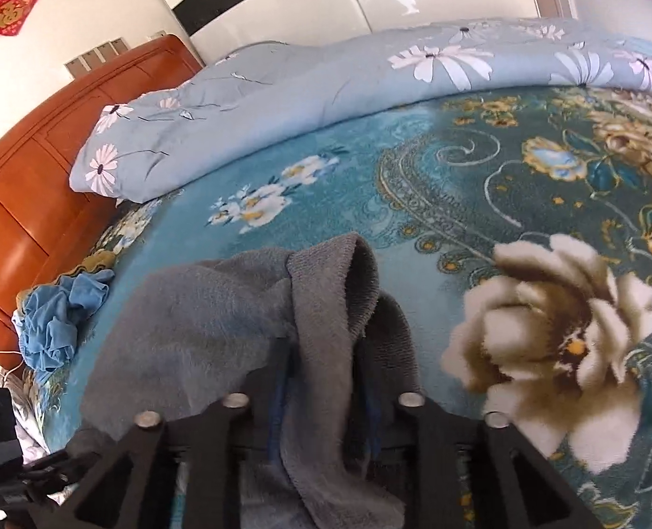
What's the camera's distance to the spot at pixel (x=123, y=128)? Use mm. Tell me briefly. The camera sees the spot at pixel (x=123, y=128) at a depth of 684 mm.
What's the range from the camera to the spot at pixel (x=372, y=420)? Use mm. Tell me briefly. The depth of the spot at pixel (x=372, y=420) is 72 mm.
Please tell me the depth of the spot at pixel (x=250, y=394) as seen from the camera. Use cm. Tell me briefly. The range from the camera to the spot at pixel (x=250, y=394) is 8.1 cm.
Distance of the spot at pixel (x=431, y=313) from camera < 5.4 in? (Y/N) N
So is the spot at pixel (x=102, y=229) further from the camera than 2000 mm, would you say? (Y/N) N
